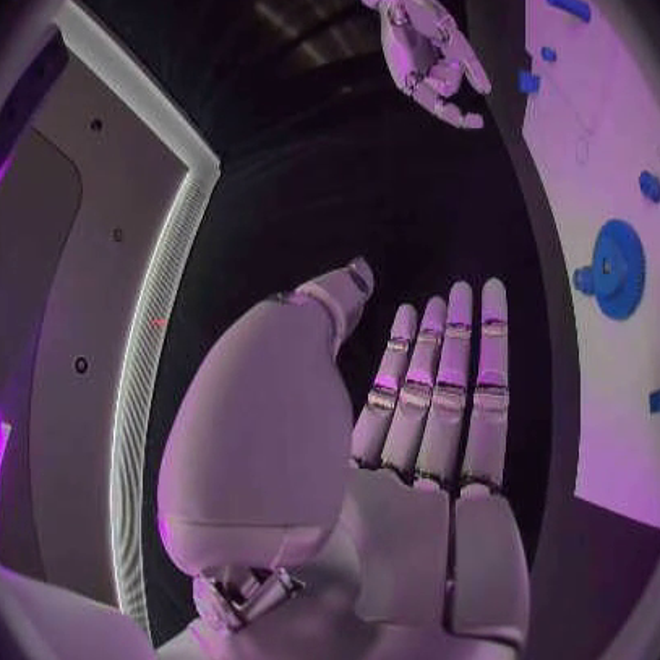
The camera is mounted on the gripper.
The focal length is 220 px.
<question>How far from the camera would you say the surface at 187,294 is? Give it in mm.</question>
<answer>1121 mm</answer>
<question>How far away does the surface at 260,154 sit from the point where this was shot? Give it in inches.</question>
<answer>49.3 in</answer>
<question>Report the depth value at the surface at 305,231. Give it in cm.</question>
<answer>87.3 cm</answer>
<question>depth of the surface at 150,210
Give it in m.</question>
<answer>1.071 m</answer>
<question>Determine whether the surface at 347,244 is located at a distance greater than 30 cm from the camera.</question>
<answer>yes</answer>
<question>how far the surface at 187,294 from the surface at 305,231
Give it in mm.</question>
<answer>784 mm</answer>
